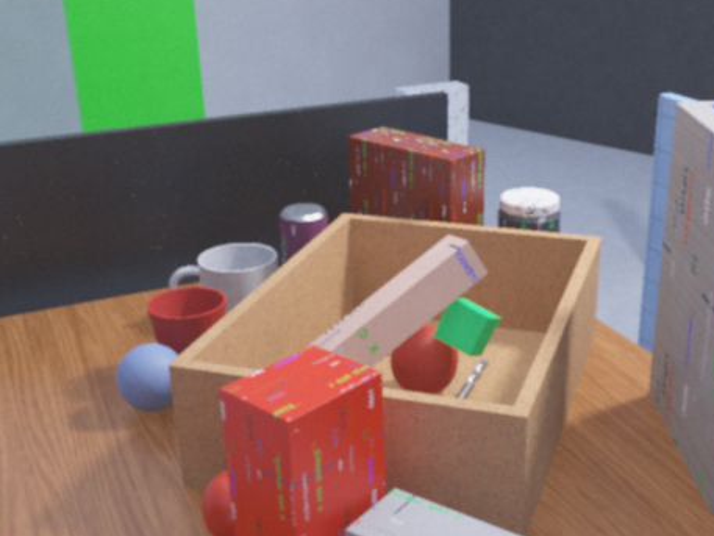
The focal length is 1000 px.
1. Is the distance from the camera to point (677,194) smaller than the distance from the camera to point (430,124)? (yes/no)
Yes
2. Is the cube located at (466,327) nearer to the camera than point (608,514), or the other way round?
The closer one is point (608,514).
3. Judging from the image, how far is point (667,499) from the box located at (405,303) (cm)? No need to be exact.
Around 29 cm.
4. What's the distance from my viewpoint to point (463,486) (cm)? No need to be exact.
Roughly 77 cm.
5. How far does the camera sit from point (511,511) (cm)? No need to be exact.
That's 77 cm.
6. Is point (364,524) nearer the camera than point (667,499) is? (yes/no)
Yes
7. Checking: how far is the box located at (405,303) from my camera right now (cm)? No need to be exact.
Somewhere near 92 cm.
